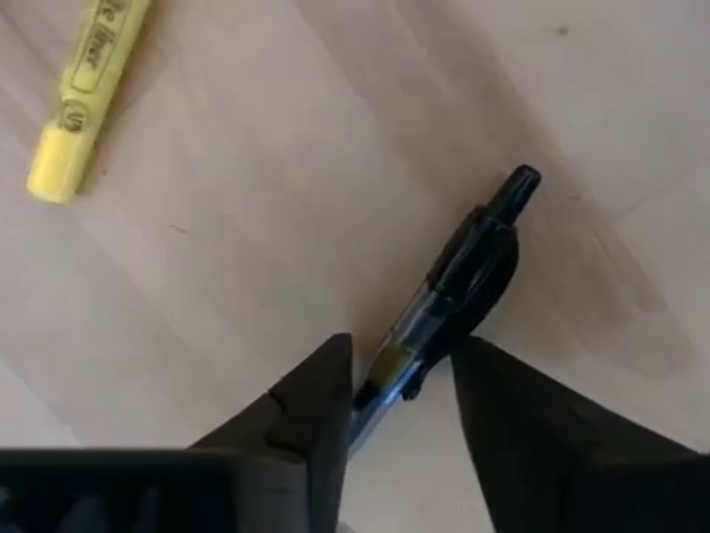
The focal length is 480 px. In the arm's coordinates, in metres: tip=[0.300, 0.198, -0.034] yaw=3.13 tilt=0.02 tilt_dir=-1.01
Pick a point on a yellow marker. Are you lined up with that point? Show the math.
Yellow marker: pixel (92, 98)
Where the gripper would land: (403, 350)
Offset right in the image ≈ -0.066 m
Offset up in the image ≈ 0.054 m
Image right, in the arm's axes = (cos(yaw), sin(yaw)) = (cos(3.13), sin(3.13)) = (-1.000, 0.012)
Image up, in the arm's axes = (-sin(yaw), cos(yaw)) = (-0.012, -1.000)
Move = offset right * image right + offset up * image up = -0.066 * (-1.000, 0.012) + 0.054 * (-0.012, -1.000) = (0.065, -0.055) m
New position = tip + move = (0.300, 0.198) + (0.065, -0.055) = (0.365, 0.143) m
Distance to move = sqrt(0.065^2 + (-0.055)^2) = 0.085 m
Lined up (within 0.02 m)? 0.085 >= 0.02, so no
